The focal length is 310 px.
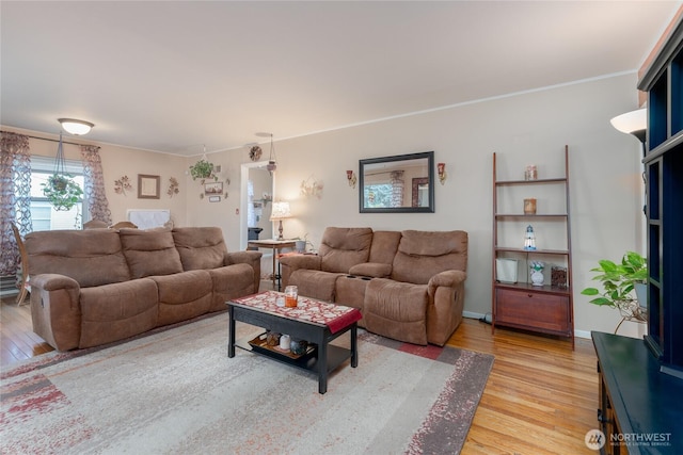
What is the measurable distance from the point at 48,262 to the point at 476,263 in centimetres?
416

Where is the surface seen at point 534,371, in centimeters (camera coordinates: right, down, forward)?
(140, 105, 227)

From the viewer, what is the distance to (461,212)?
11.7 ft

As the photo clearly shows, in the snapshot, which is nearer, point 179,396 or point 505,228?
point 179,396

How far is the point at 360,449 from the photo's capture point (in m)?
1.49

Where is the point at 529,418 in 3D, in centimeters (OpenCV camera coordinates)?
(105, 107, 174)

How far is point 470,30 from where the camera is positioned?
2.16 m

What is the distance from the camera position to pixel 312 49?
2.41m

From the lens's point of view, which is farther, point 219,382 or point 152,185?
point 152,185

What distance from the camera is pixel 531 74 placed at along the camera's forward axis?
9.23 ft

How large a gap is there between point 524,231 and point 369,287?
171cm

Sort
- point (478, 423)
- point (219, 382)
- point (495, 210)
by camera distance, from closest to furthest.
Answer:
1. point (478, 423)
2. point (219, 382)
3. point (495, 210)

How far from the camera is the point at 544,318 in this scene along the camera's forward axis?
2797 millimetres

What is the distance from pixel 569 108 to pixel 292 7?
2.72 m

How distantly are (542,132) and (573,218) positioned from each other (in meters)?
0.90

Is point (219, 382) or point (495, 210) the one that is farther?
point (495, 210)

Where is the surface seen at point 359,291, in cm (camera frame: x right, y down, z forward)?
(18, 64, 313)

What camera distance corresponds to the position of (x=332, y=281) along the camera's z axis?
3.33 m

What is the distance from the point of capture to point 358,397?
191 cm

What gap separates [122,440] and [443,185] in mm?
3481

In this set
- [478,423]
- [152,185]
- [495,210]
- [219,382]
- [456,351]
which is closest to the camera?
[478,423]

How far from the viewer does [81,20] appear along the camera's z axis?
2074 millimetres

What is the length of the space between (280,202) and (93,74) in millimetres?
2624
